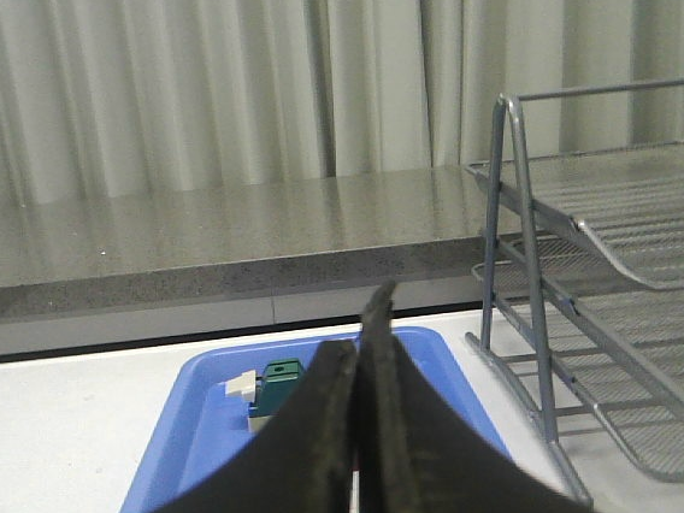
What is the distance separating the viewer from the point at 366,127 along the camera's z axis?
1263 mm

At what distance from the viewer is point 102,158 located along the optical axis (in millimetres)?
1228

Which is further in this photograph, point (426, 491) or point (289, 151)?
point (289, 151)

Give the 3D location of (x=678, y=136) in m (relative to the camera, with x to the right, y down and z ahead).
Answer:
(0.737, -0.263, 1.278)

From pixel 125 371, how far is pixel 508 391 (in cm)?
41.0

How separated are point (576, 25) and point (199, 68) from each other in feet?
2.600

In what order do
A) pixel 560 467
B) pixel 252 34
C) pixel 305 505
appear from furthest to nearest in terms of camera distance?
1. pixel 252 34
2. pixel 560 467
3. pixel 305 505

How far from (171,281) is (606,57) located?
104.6cm

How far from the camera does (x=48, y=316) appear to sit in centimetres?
71.3

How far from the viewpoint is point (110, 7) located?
46.32 inches

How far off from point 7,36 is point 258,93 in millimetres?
486

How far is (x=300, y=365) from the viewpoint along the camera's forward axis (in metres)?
0.540

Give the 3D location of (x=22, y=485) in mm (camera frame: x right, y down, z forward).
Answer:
(-254, 182, 486)

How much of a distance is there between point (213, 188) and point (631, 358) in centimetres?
103.7

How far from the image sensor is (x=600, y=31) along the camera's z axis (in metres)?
1.241

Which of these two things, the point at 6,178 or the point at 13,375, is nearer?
the point at 13,375

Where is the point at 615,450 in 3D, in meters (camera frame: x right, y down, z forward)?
(0.209, 0.148, 0.452)

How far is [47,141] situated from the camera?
4.037ft

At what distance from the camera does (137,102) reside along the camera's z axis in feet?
4.047

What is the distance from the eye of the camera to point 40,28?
1184 millimetres

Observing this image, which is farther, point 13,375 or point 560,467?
point 13,375

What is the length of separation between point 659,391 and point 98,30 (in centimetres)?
118.5

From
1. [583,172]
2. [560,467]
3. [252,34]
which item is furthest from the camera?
[252,34]
